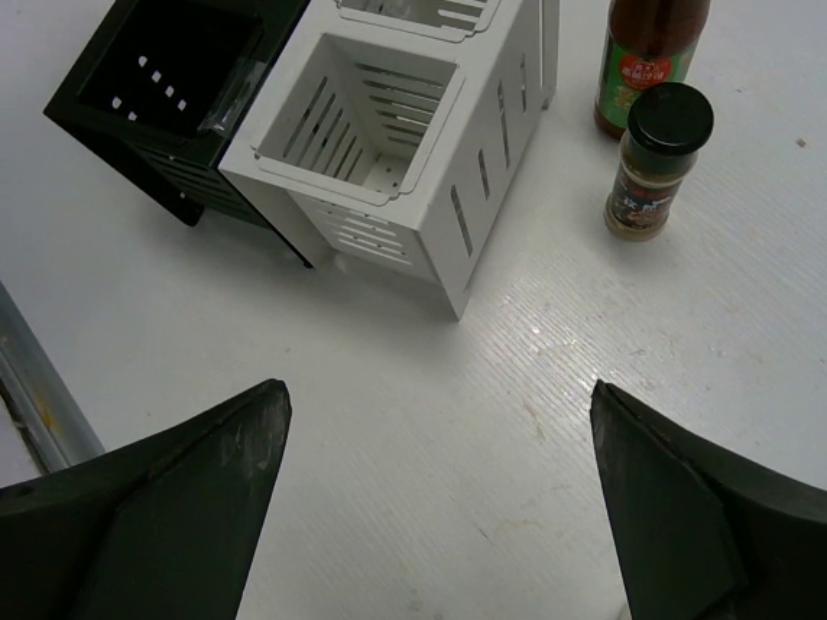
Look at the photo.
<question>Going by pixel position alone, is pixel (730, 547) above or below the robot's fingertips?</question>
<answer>Pixel (730, 547) appears below the robot's fingertips in the 2D image.</answer>
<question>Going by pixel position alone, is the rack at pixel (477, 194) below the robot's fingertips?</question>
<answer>No.</answer>
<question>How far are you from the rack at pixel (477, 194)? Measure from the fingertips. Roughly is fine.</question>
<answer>The straight-line distance between the gripper tips and the rack at pixel (477, 194) is 0.18 m.</answer>
